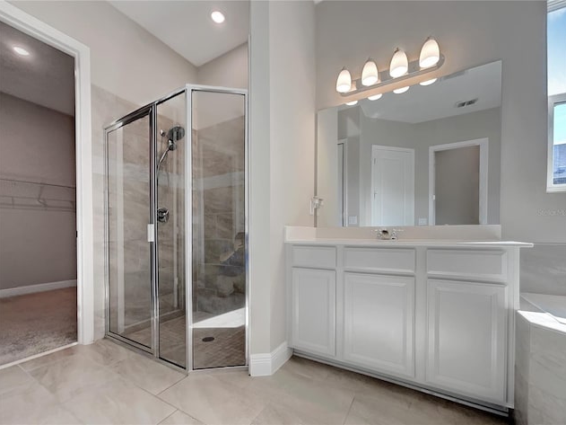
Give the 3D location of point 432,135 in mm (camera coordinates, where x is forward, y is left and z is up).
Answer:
(1833, -1147, 592)

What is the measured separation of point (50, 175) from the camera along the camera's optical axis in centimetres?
380

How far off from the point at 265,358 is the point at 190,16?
3.21m

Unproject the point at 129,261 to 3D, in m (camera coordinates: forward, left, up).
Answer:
(2.25, 1.43, -0.46)

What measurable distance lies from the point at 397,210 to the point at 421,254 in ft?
2.03

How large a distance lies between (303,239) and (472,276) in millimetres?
1128

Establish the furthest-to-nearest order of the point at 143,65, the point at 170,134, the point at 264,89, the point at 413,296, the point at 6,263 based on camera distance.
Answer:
the point at 6,263, the point at 143,65, the point at 170,134, the point at 264,89, the point at 413,296

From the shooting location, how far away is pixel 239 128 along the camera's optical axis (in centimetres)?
187

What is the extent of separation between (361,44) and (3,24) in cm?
293

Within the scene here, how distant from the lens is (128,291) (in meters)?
2.24

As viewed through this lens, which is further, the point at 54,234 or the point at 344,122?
the point at 54,234

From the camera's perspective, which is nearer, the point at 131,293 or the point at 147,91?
the point at 131,293

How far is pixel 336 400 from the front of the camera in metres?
1.36

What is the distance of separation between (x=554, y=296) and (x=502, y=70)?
1444mm

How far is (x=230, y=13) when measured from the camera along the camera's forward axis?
2.41m

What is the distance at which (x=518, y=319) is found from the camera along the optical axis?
114cm

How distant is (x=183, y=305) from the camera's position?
1.84m

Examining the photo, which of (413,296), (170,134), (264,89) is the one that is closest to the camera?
(413,296)

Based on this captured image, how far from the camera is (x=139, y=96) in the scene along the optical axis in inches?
100

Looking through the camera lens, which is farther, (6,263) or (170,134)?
(6,263)

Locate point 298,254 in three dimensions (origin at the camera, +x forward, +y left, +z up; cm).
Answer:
(179, -11, -31)

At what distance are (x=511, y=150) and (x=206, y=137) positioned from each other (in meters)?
2.18

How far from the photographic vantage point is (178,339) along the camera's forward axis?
6.43ft
